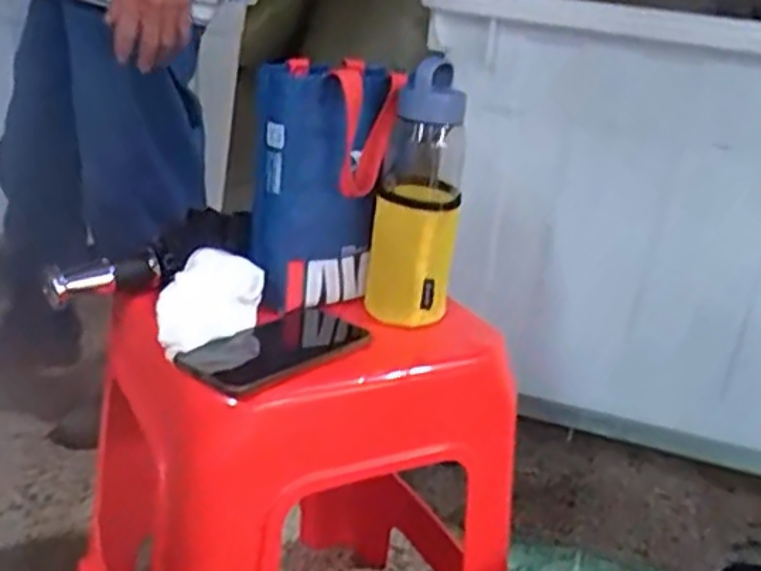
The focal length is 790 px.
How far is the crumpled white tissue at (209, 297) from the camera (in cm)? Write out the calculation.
Opposite edges: (201, 248), (201, 346)
Real size ≈ 7.9 cm
Apparent size = 346 - 248 = 98 px
Depth = focal length × real size / apparent size = 790 × 7.9 / 98 = 63.7 cm
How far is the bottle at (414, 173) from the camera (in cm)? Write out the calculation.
Opposite edges: (438, 53), (401, 327)
Real size ≈ 24.2 cm
Apparent size = √((438 - 401)² + (327 - 53)²) = 276 px
Depth = focal length × real size / apparent size = 790 × 24.2 / 276 = 69.3 cm
